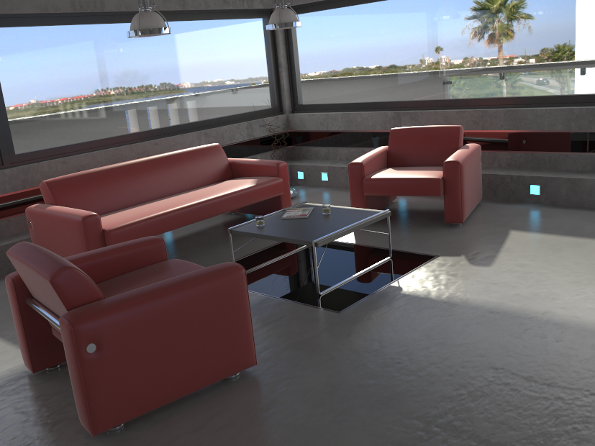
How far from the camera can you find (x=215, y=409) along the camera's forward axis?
134 inches

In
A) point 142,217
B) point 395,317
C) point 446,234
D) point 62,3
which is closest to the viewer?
point 395,317

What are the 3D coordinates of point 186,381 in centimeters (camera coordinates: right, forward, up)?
(-60, 345, -86)

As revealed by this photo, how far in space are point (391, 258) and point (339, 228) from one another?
29.0 inches

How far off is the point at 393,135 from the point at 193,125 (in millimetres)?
2653

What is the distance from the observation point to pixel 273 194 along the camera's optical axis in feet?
22.6

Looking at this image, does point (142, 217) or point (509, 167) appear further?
point (509, 167)

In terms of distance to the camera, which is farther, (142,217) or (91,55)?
(91,55)

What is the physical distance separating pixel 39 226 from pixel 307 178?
4.09m

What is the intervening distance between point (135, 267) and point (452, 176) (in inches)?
130

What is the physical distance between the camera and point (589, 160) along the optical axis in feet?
22.3

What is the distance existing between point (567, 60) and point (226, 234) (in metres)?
4.09

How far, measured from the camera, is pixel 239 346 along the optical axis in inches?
143

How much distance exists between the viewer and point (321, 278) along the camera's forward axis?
5.25m

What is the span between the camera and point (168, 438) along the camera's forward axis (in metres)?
3.17

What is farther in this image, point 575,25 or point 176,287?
point 575,25

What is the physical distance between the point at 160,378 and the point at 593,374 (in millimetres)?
2291

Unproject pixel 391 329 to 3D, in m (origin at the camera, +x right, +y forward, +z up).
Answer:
(0.61, 4.17, -0.69)

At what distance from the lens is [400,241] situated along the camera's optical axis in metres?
6.03

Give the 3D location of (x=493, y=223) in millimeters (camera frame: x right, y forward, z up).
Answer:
(1933, 6320, -4)

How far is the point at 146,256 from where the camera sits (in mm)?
4288

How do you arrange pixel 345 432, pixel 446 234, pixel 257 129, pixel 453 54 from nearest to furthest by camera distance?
1. pixel 345 432
2. pixel 446 234
3. pixel 453 54
4. pixel 257 129

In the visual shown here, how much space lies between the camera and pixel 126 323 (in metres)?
3.17
